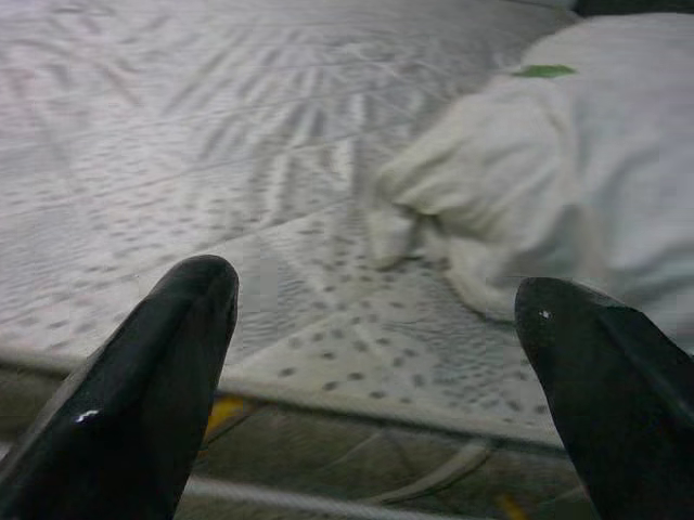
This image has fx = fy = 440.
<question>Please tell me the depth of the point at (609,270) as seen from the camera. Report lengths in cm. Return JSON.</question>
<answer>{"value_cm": 24.2}</answer>
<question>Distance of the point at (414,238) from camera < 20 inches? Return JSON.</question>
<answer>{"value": true}</answer>
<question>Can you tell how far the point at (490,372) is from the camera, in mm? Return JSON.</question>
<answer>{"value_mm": 281}</answer>
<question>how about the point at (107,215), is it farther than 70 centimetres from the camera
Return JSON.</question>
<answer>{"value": false}</answer>
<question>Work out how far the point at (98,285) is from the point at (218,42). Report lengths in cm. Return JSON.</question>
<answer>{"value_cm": 49.6}</answer>
